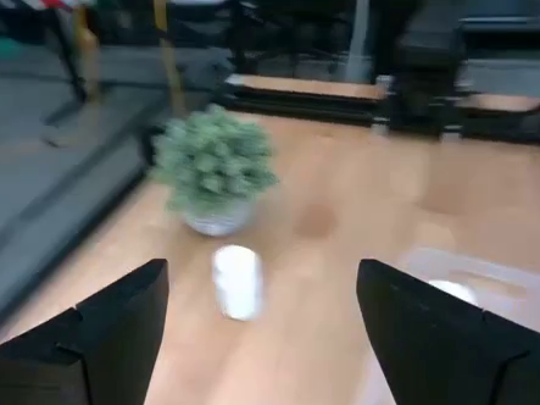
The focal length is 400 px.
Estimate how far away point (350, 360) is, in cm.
36.8
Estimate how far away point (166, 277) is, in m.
0.107
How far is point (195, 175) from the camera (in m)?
0.443
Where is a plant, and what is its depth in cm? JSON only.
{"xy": [212, 148], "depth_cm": 44.4}
